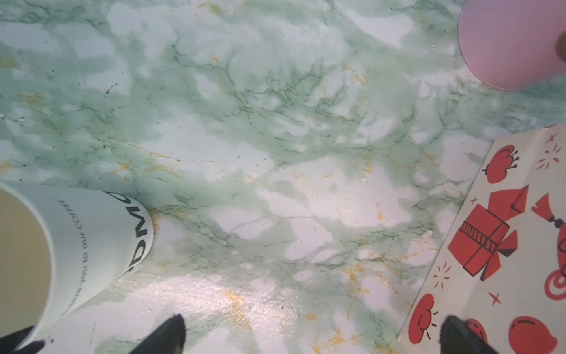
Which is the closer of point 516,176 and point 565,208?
point 565,208

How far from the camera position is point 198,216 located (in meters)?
0.242

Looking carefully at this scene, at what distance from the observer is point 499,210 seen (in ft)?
0.634

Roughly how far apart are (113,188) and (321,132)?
186mm

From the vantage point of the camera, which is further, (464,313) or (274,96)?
(274,96)

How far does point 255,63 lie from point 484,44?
8.03 inches

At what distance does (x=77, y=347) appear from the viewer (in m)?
0.242

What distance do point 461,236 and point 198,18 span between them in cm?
29.6

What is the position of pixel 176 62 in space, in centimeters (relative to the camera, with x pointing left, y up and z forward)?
(9.1, 9.4, 24.3)

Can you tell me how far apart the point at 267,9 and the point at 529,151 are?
24.8cm

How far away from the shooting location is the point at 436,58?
24.2cm

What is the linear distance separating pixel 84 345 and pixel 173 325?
21.7 cm

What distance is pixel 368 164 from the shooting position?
0.242 metres

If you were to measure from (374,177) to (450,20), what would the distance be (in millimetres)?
162

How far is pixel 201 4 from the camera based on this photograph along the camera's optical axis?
24.3 cm

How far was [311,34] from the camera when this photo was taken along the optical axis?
0.243 metres

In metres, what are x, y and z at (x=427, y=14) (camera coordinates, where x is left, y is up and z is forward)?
(-0.140, 0.147, 0.243)

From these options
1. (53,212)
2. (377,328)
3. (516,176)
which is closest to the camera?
(53,212)

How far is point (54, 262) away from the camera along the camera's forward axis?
0.128 m

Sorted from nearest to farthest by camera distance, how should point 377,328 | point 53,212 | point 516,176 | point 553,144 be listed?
point 53,212, point 553,144, point 516,176, point 377,328

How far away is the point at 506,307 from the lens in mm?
154

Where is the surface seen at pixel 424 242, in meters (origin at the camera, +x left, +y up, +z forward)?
(-0.137, -0.059, 0.241)
